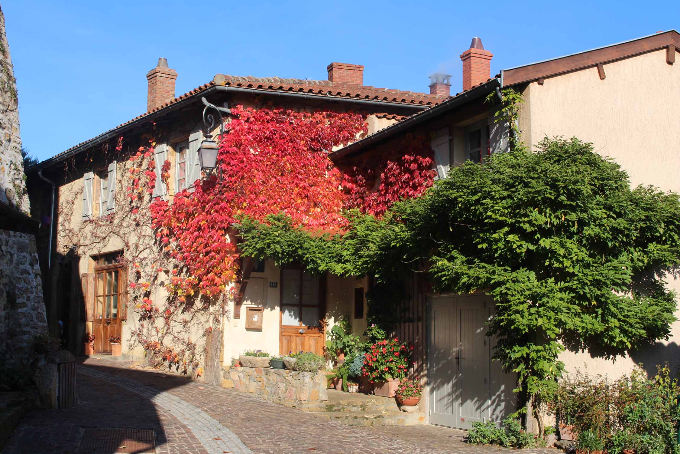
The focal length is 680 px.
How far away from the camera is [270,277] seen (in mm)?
13547

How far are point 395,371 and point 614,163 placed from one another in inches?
192

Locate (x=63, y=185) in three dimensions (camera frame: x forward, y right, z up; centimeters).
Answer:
(1925, -781, 117)

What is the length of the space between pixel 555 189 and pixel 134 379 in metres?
8.53

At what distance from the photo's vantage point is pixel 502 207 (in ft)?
27.0

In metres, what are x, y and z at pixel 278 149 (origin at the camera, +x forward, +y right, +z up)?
(13.56, -1.22, 1.55)

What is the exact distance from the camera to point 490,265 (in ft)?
28.2

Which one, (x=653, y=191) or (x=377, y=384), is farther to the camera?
(x=377, y=384)

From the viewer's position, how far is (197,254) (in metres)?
13.2

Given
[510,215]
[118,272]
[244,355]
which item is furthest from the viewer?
[118,272]

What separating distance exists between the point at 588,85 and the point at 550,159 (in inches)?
82.4

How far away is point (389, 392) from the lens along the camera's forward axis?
11430 millimetres

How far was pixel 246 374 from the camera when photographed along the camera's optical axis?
12.2m

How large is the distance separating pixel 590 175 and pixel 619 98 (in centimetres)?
231

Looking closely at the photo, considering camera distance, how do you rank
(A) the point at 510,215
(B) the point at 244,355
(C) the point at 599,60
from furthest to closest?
(B) the point at 244,355 > (C) the point at 599,60 > (A) the point at 510,215

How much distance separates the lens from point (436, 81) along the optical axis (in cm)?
2052

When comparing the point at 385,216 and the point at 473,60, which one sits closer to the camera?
the point at 385,216

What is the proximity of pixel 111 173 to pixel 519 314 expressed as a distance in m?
11.8

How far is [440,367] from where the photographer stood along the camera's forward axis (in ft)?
36.1

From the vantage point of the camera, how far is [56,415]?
29.8 ft

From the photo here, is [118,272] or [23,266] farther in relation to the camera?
[118,272]

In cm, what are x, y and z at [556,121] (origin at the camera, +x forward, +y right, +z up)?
(982, 313, 152)

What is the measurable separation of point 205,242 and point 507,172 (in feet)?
21.8
